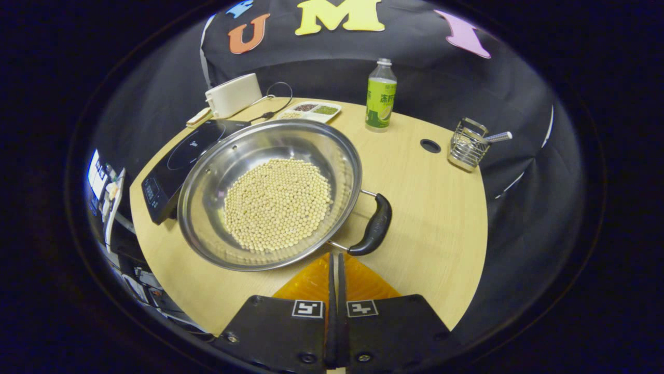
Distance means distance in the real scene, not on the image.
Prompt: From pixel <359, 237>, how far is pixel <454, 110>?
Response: approximately 59.6 cm

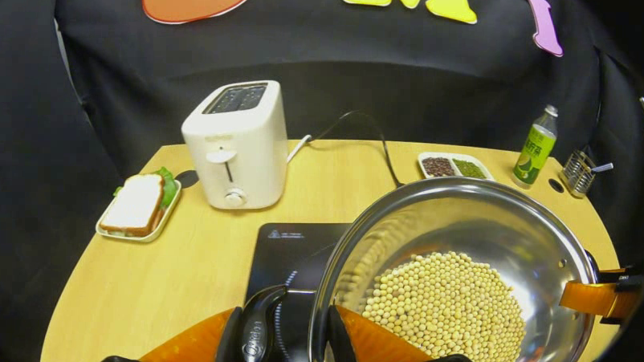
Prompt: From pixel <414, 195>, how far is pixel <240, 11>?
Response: approximately 51.0 cm

